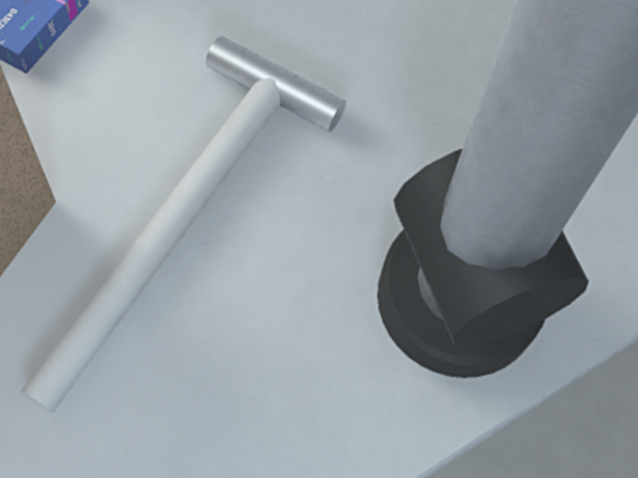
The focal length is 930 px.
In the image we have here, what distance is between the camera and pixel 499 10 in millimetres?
771

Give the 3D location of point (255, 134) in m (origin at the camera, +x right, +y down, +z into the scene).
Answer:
(-0.047, -0.078, 0.687)

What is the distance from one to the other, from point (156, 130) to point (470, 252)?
290 mm

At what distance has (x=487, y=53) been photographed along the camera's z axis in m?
0.751

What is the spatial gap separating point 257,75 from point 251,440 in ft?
0.889

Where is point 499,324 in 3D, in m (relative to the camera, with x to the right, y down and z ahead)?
(0.109, 0.052, 0.561)

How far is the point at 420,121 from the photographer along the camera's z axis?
719 millimetres

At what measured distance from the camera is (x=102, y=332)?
61.0 cm

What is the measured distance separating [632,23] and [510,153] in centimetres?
10.9

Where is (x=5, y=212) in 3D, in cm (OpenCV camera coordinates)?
(-20.5, -1.7, 60.6)

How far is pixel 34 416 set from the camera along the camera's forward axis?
1.981 ft

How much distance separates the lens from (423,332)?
60.8 cm

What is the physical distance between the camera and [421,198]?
21.85 inches

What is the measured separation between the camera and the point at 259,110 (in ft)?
2.250

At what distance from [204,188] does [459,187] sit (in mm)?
227

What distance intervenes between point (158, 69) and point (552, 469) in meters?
1.038

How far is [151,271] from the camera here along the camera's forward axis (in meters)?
0.633

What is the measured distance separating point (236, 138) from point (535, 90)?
33.2 cm
